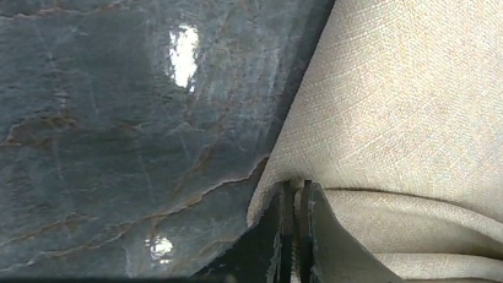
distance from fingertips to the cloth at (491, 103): 8.7 centimeters
